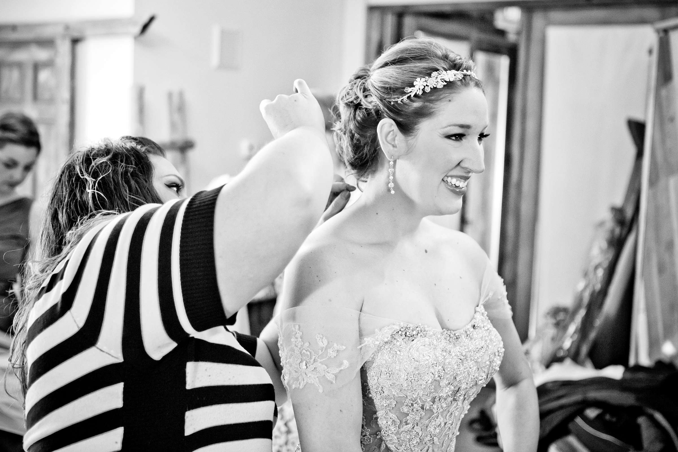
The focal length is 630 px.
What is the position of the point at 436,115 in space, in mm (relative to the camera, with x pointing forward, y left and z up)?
(1396, -218, 246)

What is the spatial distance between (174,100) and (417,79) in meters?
2.04

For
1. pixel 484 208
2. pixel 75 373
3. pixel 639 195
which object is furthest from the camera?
pixel 484 208

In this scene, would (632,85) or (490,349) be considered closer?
(490,349)

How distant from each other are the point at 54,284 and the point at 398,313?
81 centimetres

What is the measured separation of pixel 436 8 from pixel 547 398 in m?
2.64

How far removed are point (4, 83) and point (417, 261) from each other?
104 inches

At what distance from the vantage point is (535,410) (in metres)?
1.65

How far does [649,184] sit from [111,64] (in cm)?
293

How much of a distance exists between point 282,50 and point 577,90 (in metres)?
1.96

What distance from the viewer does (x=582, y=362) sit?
12.4 feet

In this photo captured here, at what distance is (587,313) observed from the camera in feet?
12.6

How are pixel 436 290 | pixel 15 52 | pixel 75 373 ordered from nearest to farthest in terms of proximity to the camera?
pixel 75 373
pixel 436 290
pixel 15 52

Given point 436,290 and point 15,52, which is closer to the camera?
point 436,290

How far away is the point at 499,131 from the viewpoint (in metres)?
4.57

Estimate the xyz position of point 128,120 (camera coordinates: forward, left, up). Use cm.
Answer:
(296, 100, 50)

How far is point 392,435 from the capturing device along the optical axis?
1.42 meters

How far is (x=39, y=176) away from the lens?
3104mm

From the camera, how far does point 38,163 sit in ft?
10.1

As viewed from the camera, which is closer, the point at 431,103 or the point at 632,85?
the point at 431,103

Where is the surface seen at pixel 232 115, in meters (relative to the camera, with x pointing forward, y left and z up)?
(3.64, 0.62, 0.64)

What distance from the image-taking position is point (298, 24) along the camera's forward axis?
4148 mm

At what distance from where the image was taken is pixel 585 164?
4.14 meters
